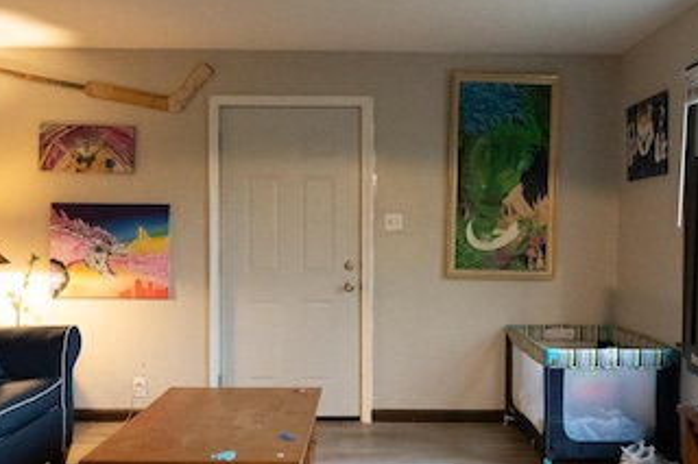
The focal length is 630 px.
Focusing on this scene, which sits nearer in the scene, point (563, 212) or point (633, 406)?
point (633, 406)

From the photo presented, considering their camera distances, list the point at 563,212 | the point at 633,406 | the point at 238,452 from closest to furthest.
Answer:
1. the point at 238,452
2. the point at 633,406
3. the point at 563,212

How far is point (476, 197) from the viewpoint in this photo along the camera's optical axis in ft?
12.6

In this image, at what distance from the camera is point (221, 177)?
3940 millimetres

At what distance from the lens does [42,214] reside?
13.0ft

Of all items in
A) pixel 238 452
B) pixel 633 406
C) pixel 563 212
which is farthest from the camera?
pixel 563 212

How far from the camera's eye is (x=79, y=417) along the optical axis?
400cm

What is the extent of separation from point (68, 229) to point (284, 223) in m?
1.31

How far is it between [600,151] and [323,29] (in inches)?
72.5

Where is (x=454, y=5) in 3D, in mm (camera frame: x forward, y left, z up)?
(3002, -514, 1088)

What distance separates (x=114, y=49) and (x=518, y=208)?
104 inches

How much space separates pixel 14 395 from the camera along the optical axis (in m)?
2.79

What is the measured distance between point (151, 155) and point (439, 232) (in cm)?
183

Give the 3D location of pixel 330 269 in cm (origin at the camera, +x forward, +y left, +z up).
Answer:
(394, 11, -23)

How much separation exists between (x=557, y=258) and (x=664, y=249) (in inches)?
29.6

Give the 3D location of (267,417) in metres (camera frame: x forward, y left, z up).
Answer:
(2.53, 0.32, -0.74)

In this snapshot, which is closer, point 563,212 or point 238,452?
point 238,452

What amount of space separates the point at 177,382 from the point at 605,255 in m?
2.76

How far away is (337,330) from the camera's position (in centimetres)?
395

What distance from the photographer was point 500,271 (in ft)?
12.7

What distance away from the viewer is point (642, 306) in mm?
3444

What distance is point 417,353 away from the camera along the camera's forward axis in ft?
12.9
